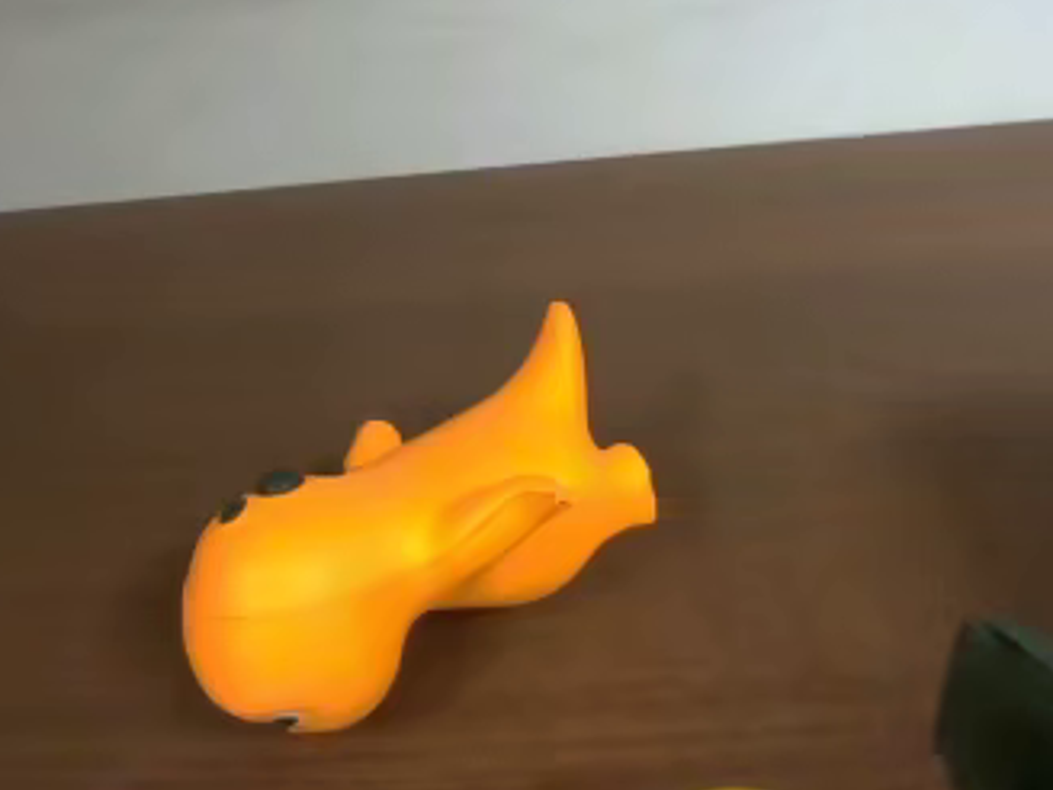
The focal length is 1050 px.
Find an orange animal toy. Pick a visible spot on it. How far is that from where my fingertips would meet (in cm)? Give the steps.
Where the fingertips would meet: pixel (447, 677), depth ≈ 9.5 cm
Orange animal toy: pixel (402, 553), depth ≈ 27.7 cm
Forward = object depth - fingertip depth = 27.7 - 9.5 = 18.2 cm
Right of the fingertips ≈ -1.4 cm
Down from the fingertips ≈ 3.2 cm
Total distance = sqrt(forward^2 + right^2 + down^2) = sqrt(18.2^2 + (-1.4)^2 + 3.2^2) = 18.5 cm
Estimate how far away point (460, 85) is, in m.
0.607
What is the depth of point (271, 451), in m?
0.413
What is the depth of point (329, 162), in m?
0.638
